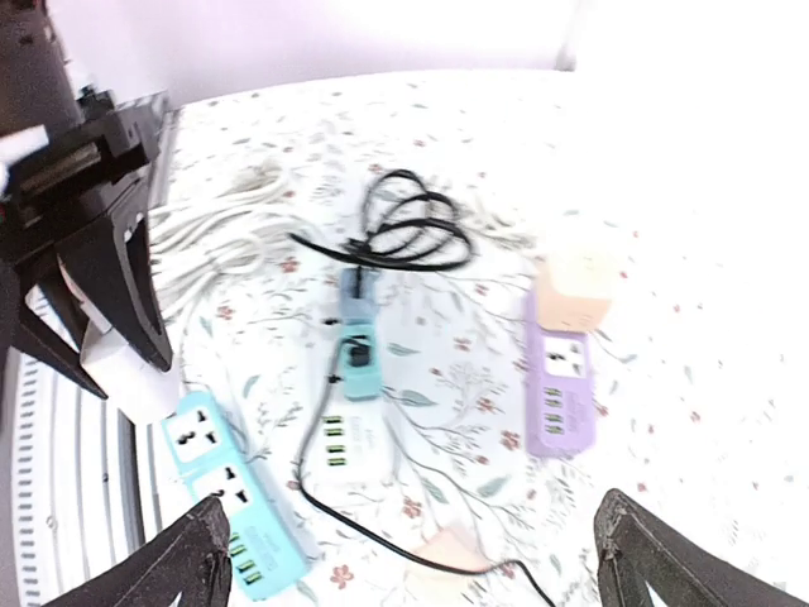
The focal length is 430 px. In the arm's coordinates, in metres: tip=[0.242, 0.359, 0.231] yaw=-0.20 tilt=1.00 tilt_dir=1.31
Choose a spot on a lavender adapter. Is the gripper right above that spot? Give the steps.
Lavender adapter: at (560, 411)
Going straight down, the gripper lands at: (386, 540)
Error right in the image ≈ 0.134 m
Error up in the image ≈ 0.089 m
Image right, in the arm's axes = (cos(yaw), sin(yaw)) = (cos(-0.20), sin(-0.20)) = (0.980, -0.199)
Image up, in the arm's axes = (-sin(yaw), cos(yaw)) = (0.199, 0.980)
Move = error right * image right + error up * image up = 0.134 * (0.980, -0.199) + 0.089 * (0.199, 0.980) = (0.149, 0.061) m
Target = tip + move = (0.242, 0.359) + (0.149, 0.061) = (0.391, 0.420) m
Distance to move = sqrt(0.149^2 + 0.061^2) = 0.161 m
Lined up (within 0.02 m)? 0.161 >= 0.02, so no
